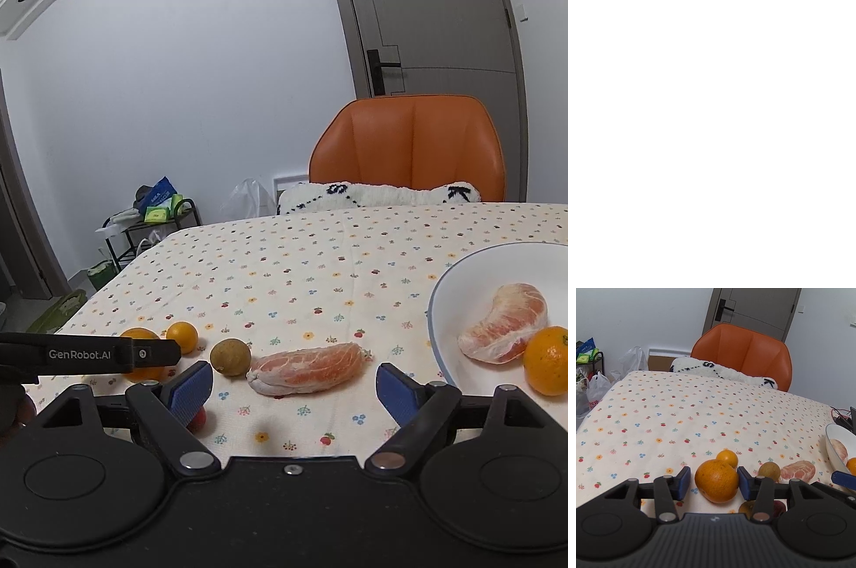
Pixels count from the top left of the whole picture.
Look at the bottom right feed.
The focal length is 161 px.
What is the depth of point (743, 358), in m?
0.718
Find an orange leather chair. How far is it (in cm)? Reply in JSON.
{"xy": [742, 357], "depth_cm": 71.5}
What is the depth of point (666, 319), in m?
1.175
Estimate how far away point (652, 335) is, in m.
1.249
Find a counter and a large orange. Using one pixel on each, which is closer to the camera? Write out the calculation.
Counter: at (673, 417), depth ≈ 23.9 cm
Large orange: at (716, 482), depth ≈ 12.8 cm
Compare the depths: 12.8 < 23.9
Answer: large orange
